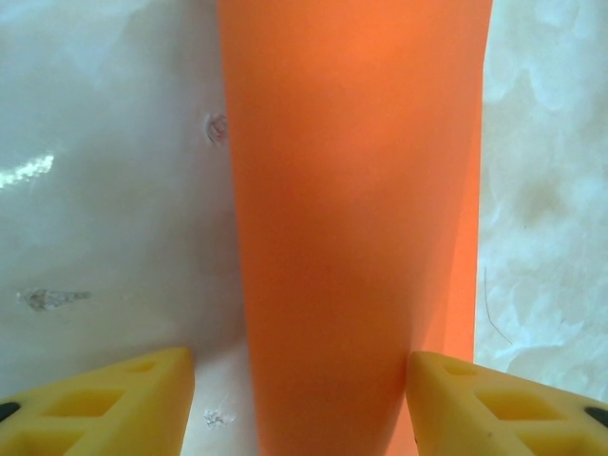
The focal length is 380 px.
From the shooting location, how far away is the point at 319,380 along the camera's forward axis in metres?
0.090

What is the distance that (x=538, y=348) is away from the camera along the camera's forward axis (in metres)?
0.161

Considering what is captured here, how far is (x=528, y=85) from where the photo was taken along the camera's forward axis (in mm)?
119

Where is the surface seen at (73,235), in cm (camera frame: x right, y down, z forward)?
(-4.8, 0.1, 7.9)

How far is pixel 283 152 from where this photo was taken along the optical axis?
0.071 m

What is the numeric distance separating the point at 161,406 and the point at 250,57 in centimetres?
6.9

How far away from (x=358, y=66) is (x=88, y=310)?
0.254 feet

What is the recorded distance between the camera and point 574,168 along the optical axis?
0.139 m

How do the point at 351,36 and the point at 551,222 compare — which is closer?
the point at 351,36

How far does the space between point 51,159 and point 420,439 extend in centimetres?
9.9

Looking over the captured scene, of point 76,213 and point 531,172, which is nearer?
point 76,213

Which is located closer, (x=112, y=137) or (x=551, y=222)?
(x=112, y=137)

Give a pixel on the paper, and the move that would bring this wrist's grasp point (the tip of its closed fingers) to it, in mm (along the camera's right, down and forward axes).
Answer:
[351,218], offset (10, -37, -16)

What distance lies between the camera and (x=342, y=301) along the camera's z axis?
8.3 cm

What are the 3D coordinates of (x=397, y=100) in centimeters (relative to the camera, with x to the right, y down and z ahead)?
(2.0, -2.6, 7.4)

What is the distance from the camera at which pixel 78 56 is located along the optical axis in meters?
0.071

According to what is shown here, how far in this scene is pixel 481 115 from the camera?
0.113 m

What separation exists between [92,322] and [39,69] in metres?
0.054
